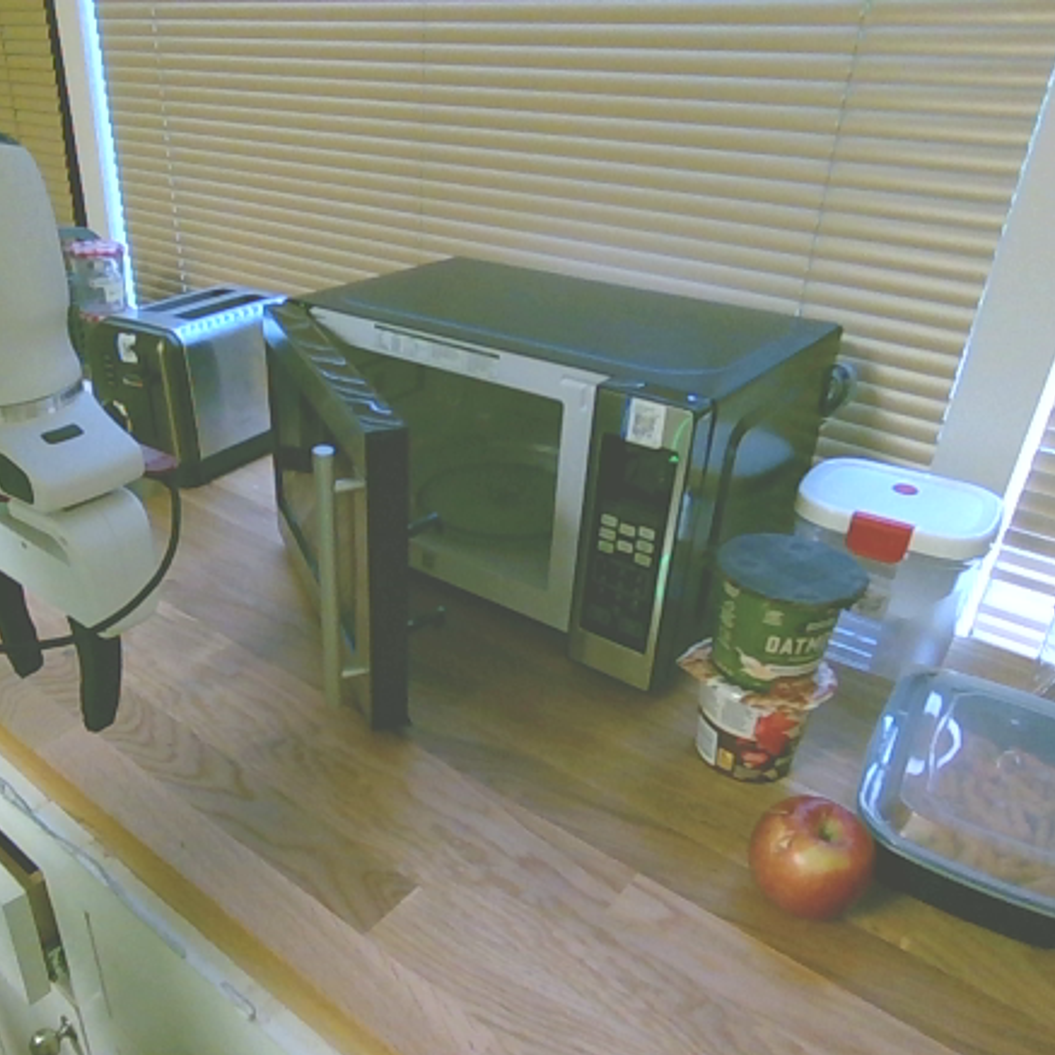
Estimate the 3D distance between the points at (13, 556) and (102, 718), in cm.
11.6
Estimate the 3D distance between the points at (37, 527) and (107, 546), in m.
0.058
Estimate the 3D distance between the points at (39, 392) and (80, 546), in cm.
8.5
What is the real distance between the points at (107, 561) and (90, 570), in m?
0.010
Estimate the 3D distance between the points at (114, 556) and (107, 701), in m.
0.132
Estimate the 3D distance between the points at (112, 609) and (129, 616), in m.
0.013
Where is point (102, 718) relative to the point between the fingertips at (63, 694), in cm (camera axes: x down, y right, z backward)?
1.1, 3.6, 3.2
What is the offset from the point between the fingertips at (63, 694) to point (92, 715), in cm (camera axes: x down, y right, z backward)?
0.9, 3.2, 4.1
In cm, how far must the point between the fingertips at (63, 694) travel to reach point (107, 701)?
5.5
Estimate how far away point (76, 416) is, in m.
0.515
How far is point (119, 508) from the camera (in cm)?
50.6
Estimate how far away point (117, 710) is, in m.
0.608
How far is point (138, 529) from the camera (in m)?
0.512
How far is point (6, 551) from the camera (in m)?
0.564
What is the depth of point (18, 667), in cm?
64.5
